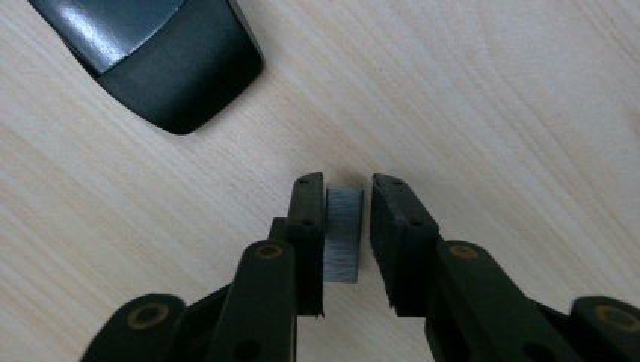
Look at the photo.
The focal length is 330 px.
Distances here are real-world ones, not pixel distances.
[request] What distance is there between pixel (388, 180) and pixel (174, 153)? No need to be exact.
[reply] roughly 3 in
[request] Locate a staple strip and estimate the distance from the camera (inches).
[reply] (343, 233), 4 in
